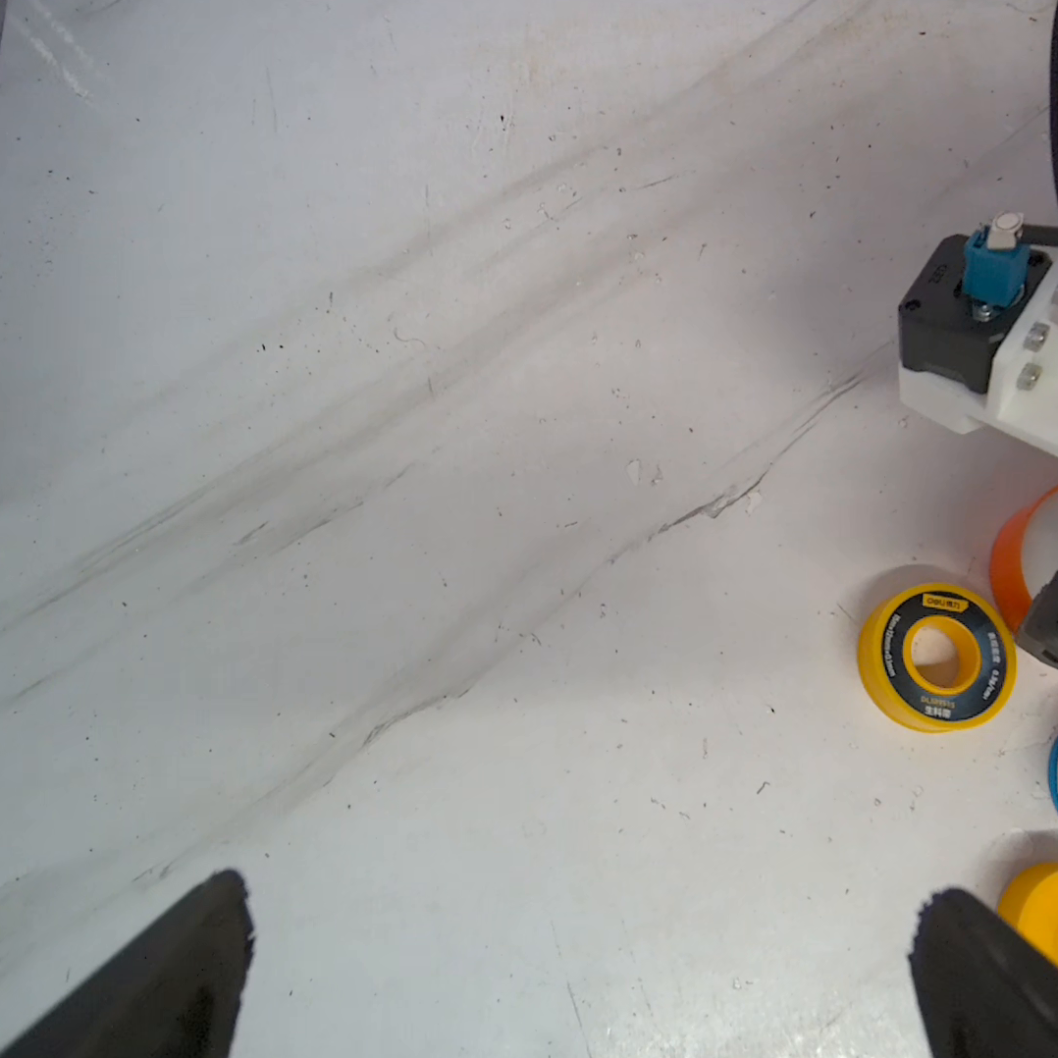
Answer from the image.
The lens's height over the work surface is 28.7 centimetres.
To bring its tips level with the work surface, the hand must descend 18.3 centimetres.
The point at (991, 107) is 0.0 centimetres above the work surface.
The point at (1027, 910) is 1.9 centimetres above the work surface.
